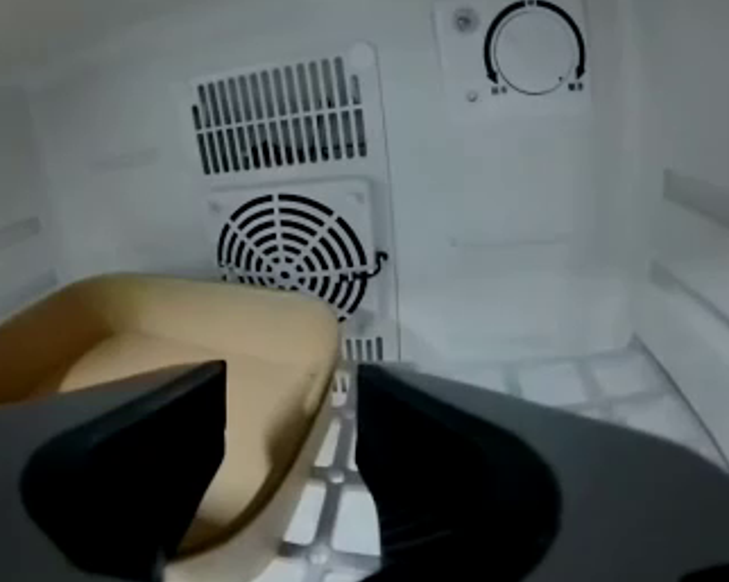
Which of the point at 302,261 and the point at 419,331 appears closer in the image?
the point at 302,261

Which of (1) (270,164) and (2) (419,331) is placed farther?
(2) (419,331)

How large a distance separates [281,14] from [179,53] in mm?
60

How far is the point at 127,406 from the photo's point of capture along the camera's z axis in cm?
6.3

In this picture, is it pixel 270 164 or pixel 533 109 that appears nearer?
pixel 533 109

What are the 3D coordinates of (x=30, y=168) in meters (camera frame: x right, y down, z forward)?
(-0.217, -0.068, 0.148)

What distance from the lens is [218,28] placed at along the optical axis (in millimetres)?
120

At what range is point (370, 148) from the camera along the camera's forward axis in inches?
5.91

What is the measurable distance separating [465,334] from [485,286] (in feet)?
0.106

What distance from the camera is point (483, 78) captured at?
130 millimetres

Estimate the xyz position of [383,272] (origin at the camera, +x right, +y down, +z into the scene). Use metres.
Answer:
(0.010, -0.009, 0.182)

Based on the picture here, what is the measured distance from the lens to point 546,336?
195mm

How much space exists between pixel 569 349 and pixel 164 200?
0.253 m

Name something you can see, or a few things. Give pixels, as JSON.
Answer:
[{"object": "tan rounded plastic container", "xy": [109, 340]}]

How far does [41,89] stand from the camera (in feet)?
0.432

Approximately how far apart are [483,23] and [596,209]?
10.2 centimetres

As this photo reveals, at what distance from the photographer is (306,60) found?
130 mm

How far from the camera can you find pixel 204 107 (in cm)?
14.4
